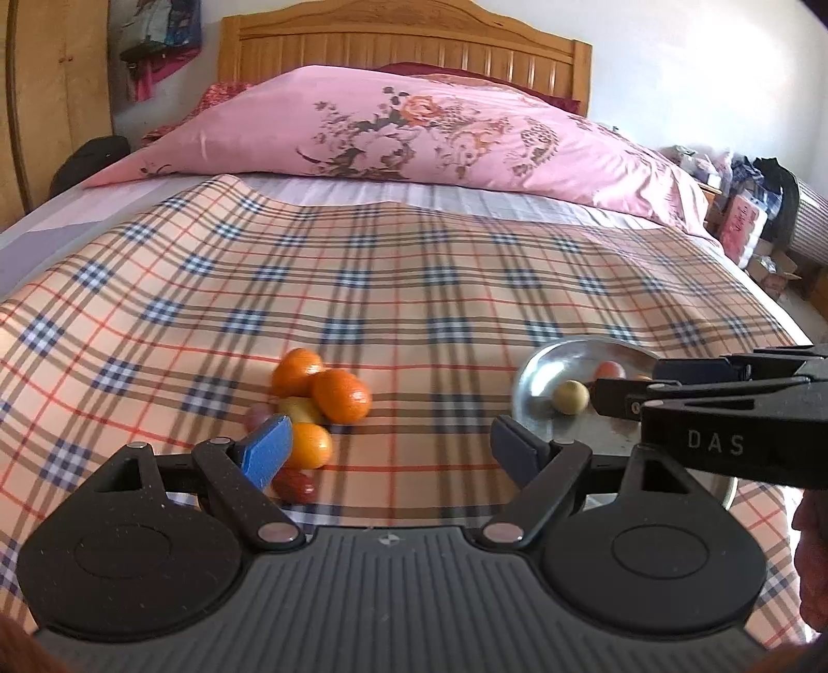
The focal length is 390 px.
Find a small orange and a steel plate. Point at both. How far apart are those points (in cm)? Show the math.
Small orange: at (343, 398), depth ~ 26.0 cm
Steel plate: at (567, 358), depth ~ 31.7 cm
Gap in the image plane ~ 19.0 cm
Depth gap = 31.7 - 26.0 = 5.7 cm
Straight-line distance = sqrt(gap in the image plane**2 + depth gap**2) = sqrt(19.0**2 + 5.7**2) = 19.8 cm
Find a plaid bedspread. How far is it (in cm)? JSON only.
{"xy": [156, 333], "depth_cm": 33.4}
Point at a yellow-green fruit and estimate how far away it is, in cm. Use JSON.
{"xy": [570, 398], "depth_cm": 27.7}
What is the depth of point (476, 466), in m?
0.250
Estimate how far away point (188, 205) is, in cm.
49.3
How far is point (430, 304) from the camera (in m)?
0.405
